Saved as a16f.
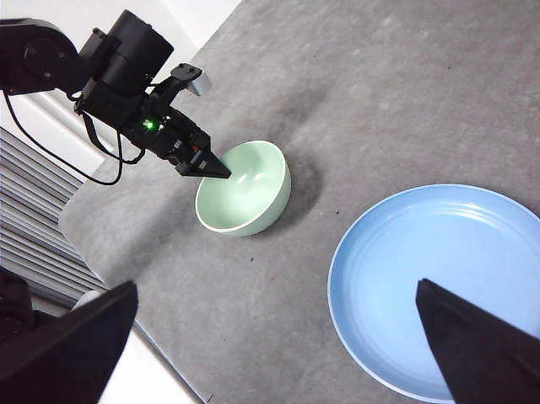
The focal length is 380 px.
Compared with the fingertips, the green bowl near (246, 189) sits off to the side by 4 cm left.
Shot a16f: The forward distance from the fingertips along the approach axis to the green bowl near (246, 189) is 39 cm.
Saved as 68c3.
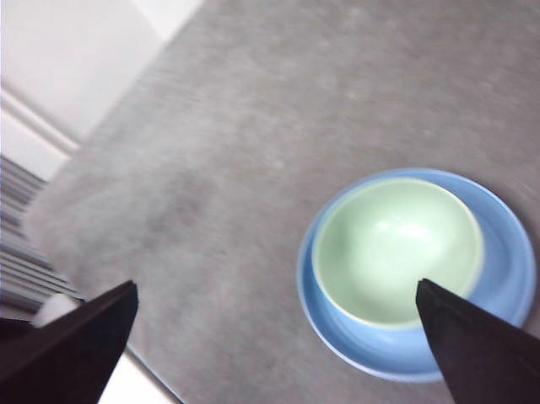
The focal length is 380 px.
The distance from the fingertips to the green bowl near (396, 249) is 28 cm.
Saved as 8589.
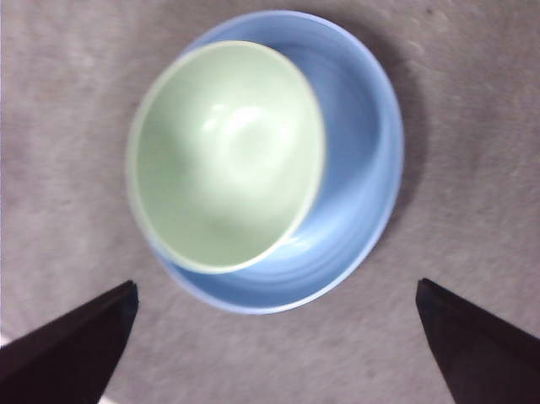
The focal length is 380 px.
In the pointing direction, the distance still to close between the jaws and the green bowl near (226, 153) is 18 cm.
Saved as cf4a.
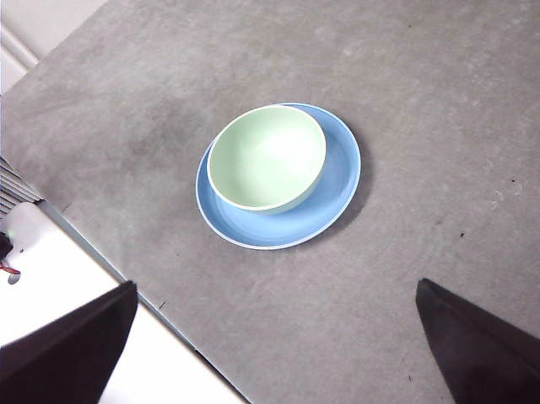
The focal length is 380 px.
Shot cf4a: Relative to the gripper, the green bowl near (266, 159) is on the left.
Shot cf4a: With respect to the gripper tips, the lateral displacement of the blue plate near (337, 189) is 7 cm right.
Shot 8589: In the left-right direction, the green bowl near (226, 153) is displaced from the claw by 4 cm left.
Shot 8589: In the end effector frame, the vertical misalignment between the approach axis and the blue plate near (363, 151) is 1 cm up.
